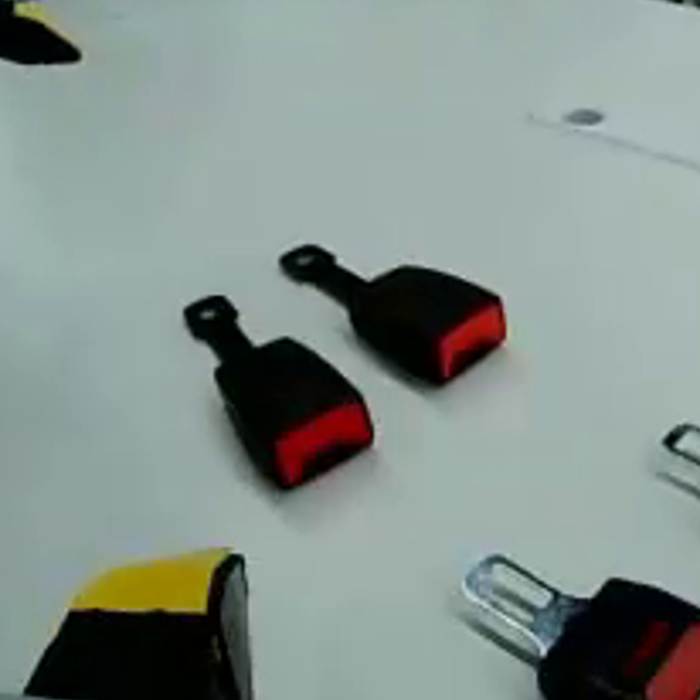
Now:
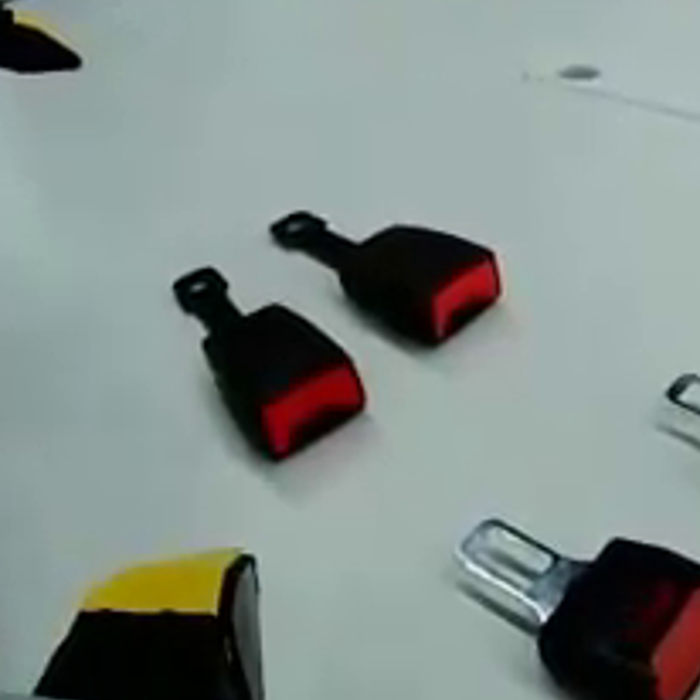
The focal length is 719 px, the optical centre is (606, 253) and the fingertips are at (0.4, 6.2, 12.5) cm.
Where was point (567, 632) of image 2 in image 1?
[565, 664]
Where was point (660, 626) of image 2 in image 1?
[654, 662]
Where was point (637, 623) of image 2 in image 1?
[631, 658]
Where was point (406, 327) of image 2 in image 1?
[414, 367]
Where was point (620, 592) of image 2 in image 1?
[616, 629]
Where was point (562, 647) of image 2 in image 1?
[560, 679]
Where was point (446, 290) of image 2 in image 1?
[454, 332]
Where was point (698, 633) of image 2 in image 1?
[688, 669]
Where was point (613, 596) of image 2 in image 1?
[609, 632]
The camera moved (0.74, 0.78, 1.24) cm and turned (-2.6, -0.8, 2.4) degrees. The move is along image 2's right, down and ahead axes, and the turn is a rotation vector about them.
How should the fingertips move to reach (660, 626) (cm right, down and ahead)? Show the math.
Same point in image 1: (654, 662)
Lens distortion: too large to triangulate
Depth ~ 18.8 cm
Right of the camera ~ 1.6 cm
Down from the camera ~ 10.8 cm
From the fingertips = (right, down, depth) - fingertips = (1.6, 10.8, 18.8) - (0.4, 6.2, 12.5) = (1.2, 4.6, 6.3) cm
If I closed now, would that point be between the fingertips? no
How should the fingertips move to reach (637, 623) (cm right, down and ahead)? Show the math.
Same point in image 1: (631, 658)
Lens distortion: too large to triangulate
Depth ~ 19.0 cm
Right of the camera ~ 0.9 cm
Down from the camera ~ 10.8 cm
From the fingertips = (right, down, depth) - fingertips = (0.9, 10.8, 19.0) - (0.4, 6.2, 12.5) = (0.5, 4.6, 6.5) cm
If I closed now, would that point be between the fingertips? no
